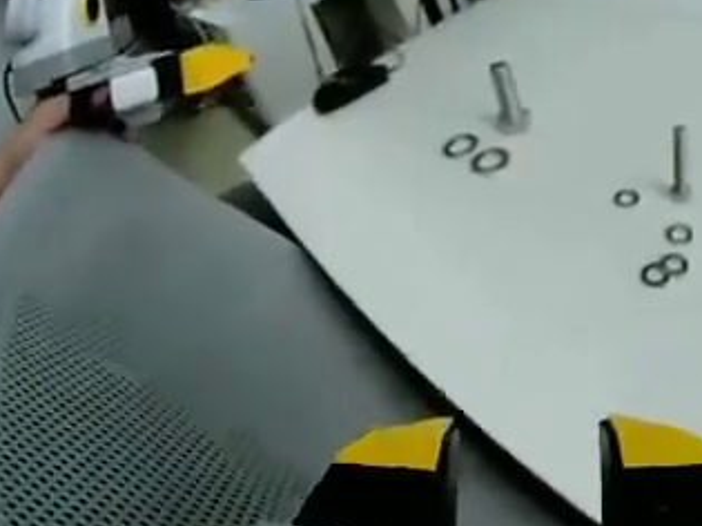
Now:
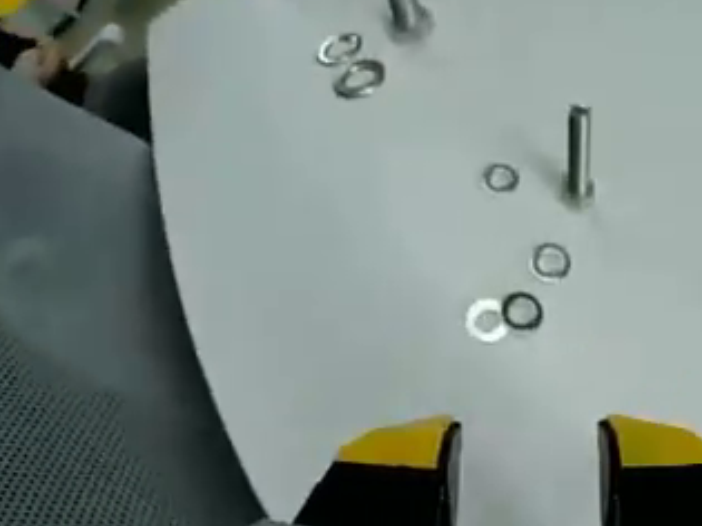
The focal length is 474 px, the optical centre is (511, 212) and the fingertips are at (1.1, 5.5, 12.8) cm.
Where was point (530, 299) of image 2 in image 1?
[677, 256]
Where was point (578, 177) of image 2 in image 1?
[681, 180]
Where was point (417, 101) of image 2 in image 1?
[541, 167]
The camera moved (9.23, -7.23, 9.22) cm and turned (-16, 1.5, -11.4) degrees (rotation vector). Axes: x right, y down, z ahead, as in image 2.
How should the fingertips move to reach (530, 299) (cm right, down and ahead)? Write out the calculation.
Match in image 1: (677, 256)
Lens distortion: small
Without the rotation = (677, 256) rotated by (16, -1.5, 11.4) degrees = (665, 155)
Disparity in y = 155 − 299 = -144 px
Pixels from centre = 155 − 212 = -57 px
Depth = (focal length × move down − pixels from centre × move ahead) ÷ disparity = (474 × (-7.23) − (-57) × 9.22) ÷ (-144) = (-3427.02 − (-525.54)) ÷ (-144) = -2901.48 ÷ (-144) = 20.1 cm
Right of the camera = (x − centre x) × depth ÷ focal length = (530 − 511) × 20.1 ÷ 474 = 0.8 cm
Down from the camera = (y − centre y) × depth ÷ focal length = (299 − 212) × 20.1 ÷ 474 = 3.7 cm
From the fingertips = (right, down, depth) − fingertips = (0.8, 3.7, 20.1) − (1.1, 5.5, 12.8) = (-0.3, -1.8, 7.3) cm
Between the fingers? no
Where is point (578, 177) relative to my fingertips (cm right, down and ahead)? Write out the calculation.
Match in image 1: (681, 180)
Lens distortion: too large to triangulate
Depth by eye ≈ 21.6 cm
Right of the camera = (x − centre x) × depth ÷ focal length = (578 − 511) × 21.6 ÷ 474 = 3.1 cm
Down from the camera = (y − centre y) × depth ÷ focal length = (177 − 212) × 21.6 ÷ 474 = -1.6 cm
From the fingertips = (right, down, depth) − fingertips = (3.1, -1.6, 21.6) − (1.1, 5.5, 12.8) = (2.0, -7.1, 8.8) cm
Between the fingers? no
